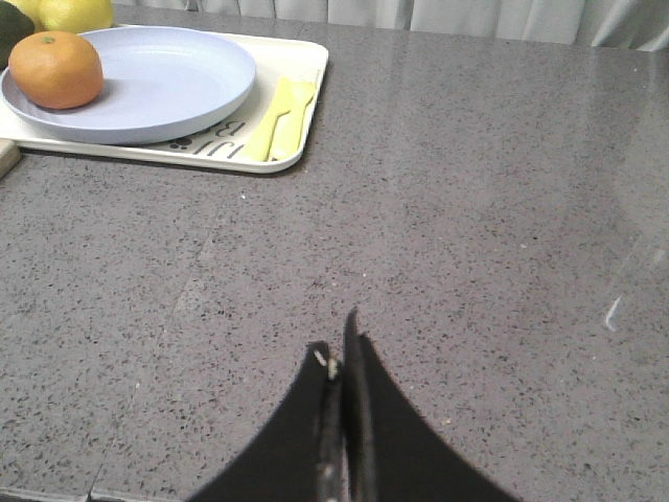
What distance is there between the point at [327, 204] and the point at [197, 398] in centimetres? Number only.
Answer: 18.2
am i right that the point at [365, 446] is further from camera than the point at [127, 131]
(yes/no)
Answer: no
For the log: distance between the point at [127, 131] and the point at [365, 446] in centimetres? Number only.
Answer: 39.5
